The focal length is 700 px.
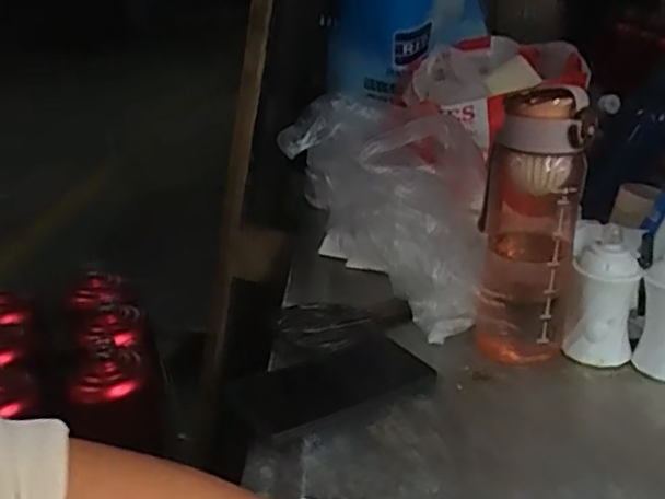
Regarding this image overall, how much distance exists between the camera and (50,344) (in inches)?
29.26

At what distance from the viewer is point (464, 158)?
0.805m

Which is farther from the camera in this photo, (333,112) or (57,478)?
(333,112)

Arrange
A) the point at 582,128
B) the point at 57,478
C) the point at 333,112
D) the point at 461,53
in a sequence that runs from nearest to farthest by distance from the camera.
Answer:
the point at 57,478
the point at 582,128
the point at 333,112
the point at 461,53

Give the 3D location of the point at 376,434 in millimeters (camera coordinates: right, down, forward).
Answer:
(34, 141, 529)

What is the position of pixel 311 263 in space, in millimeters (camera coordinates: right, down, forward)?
(-25, 16, 830)

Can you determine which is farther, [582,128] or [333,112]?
[333,112]

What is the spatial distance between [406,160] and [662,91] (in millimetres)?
405

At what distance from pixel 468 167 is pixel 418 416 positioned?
0.360 metres

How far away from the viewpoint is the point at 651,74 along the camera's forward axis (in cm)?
90.8

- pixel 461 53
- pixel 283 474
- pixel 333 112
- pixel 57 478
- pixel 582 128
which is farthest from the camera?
pixel 461 53

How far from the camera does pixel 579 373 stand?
611mm

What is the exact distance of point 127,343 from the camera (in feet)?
2.464

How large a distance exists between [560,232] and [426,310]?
151 mm

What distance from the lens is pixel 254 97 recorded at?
42.30 inches

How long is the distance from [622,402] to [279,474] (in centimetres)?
28.6

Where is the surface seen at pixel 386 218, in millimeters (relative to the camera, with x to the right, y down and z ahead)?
(57, -33, 731)

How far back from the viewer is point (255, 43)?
1.043 meters

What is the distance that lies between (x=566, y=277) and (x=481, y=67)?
51.1cm

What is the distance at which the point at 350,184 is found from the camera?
2.777 feet

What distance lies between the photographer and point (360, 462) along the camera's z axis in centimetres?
50.4

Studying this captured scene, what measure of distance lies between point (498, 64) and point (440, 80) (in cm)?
10.9

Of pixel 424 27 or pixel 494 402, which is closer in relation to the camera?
pixel 494 402
